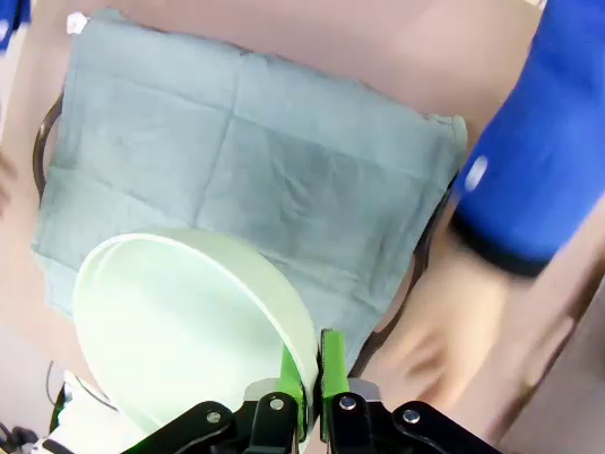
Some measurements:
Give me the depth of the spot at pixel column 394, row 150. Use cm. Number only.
33.2
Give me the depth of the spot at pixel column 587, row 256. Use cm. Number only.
32.8
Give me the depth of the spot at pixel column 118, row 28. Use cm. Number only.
35.1
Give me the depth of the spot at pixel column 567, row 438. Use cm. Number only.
36.4
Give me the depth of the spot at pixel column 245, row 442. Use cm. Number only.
9.5
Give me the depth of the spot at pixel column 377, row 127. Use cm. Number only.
32.8
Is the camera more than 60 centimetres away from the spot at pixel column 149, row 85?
No
